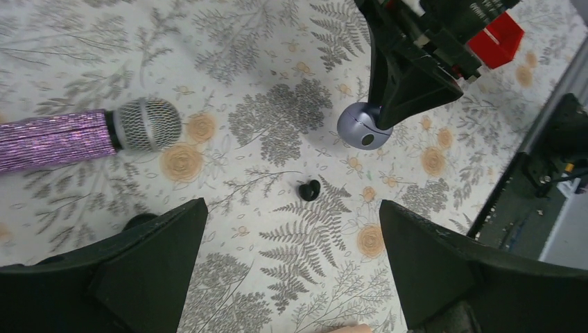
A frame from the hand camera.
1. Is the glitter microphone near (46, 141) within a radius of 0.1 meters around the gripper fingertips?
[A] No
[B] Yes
[A]
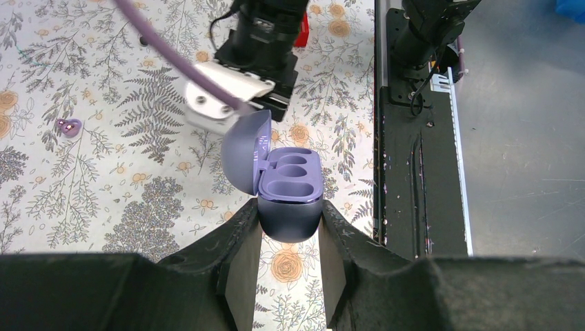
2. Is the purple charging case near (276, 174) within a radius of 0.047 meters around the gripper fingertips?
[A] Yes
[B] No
[A]
